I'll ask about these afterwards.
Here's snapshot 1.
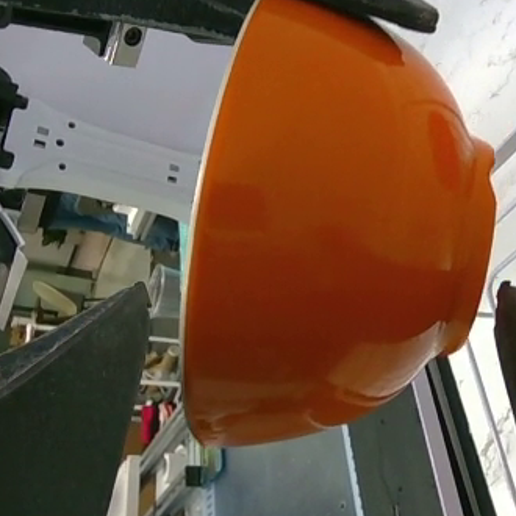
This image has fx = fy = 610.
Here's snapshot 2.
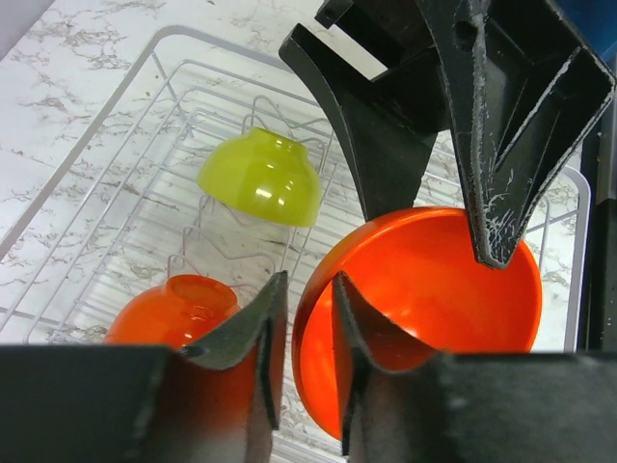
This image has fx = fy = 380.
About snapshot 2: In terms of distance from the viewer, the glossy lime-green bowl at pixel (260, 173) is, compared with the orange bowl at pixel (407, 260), farther.
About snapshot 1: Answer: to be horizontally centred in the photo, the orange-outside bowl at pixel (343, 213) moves left.
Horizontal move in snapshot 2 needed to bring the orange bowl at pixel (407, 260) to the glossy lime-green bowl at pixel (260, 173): left.
